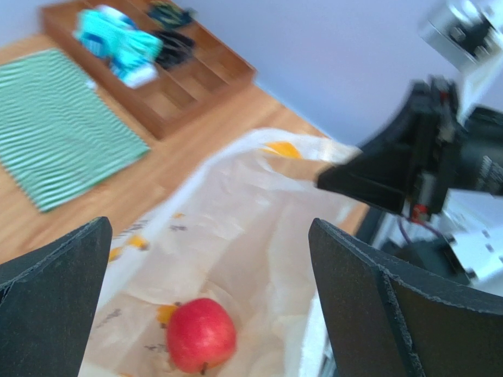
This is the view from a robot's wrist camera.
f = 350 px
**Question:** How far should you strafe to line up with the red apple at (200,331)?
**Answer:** It's 0.011 metres to the left.

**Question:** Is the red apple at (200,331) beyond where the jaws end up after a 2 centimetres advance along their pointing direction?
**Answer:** Yes

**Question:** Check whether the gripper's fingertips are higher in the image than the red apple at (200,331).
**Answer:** Yes.

